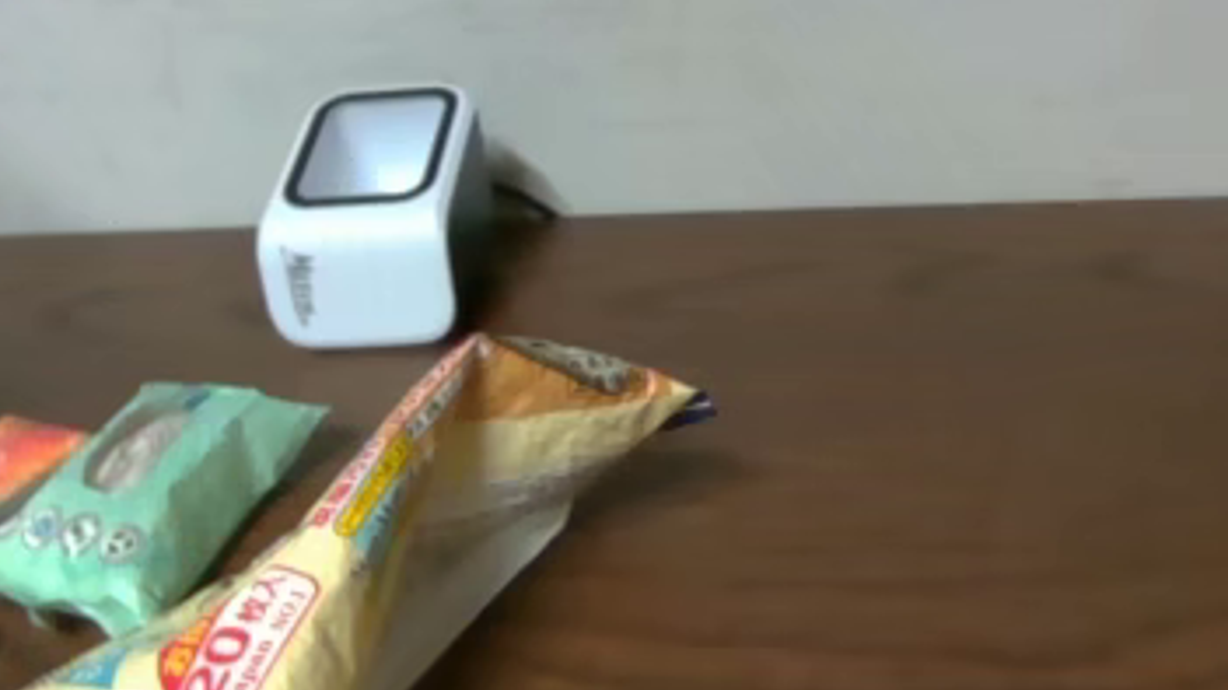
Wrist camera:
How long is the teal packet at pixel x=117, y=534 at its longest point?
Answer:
Approximately 10.4 centimetres.
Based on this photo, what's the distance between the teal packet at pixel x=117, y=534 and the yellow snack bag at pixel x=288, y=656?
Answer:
I'd say 15.0 centimetres.
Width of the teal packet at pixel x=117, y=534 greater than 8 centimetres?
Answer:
no
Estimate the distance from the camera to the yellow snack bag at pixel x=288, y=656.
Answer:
I'd estimate 24.8 centimetres.
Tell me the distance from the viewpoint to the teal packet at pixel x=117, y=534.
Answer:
Maybe 36.1 centimetres.
